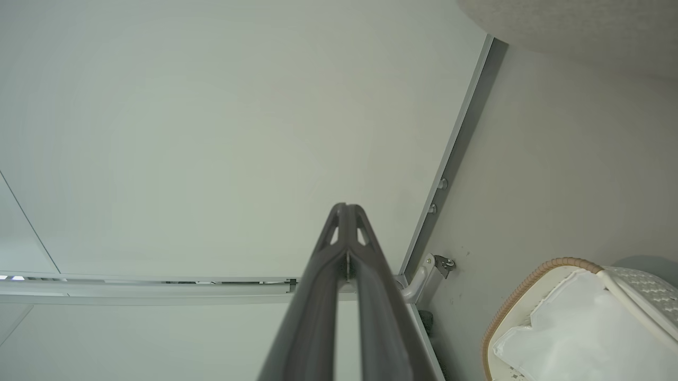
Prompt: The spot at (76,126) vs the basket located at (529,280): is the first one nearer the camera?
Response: no

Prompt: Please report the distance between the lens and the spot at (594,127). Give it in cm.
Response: 42.7

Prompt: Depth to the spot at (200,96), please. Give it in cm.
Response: 58.8

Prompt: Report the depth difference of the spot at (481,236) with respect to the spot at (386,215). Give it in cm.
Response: -15.6

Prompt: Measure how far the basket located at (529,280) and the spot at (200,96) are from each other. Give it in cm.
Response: 72.0

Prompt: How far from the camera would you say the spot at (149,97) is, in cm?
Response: 57.1

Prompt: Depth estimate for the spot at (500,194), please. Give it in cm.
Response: 62.7

